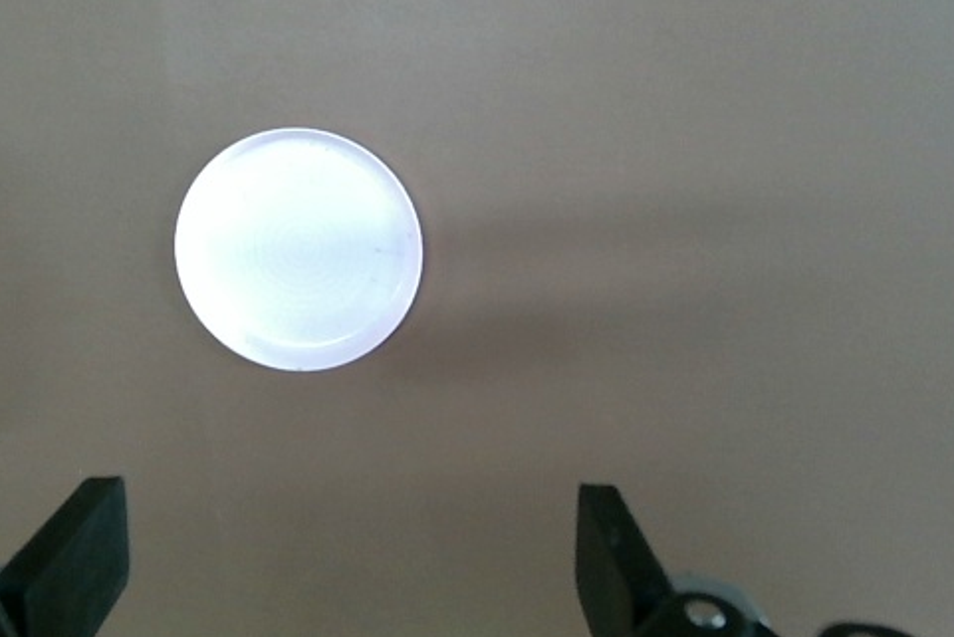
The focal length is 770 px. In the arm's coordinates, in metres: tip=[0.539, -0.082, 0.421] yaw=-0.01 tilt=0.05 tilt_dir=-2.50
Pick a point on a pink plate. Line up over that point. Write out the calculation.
Pink plate: at (298, 251)
Where the gripper would land: (409, 223)
Gap right in the picture: about -0.085 m
Gap up in the picture: about -0.022 m
Picture right, in the arm's axes = (cos(yaw), sin(yaw)) = (cos(-0.01), sin(-0.01)) = (1.000, -0.010)
Picture up, in the arm's axes = (-sin(yaw), cos(yaw)) = (0.010, 1.000)
Move = gap right * picture right + gap up * picture up = -0.085 * (1.000, -0.010) + (-0.022) * (0.010, 1.000) = (-0.085, -0.021) m
New position = tip + move = (0.539, -0.082) + (-0.085, -0.021) = (0.454, -0.103) m
Distance to move = sqrt((-0.085)^2 + (-0.021)^2) = 0.088 m
Lined up before moving (within 0.02 m)? 0.088 >= 0.02, so no
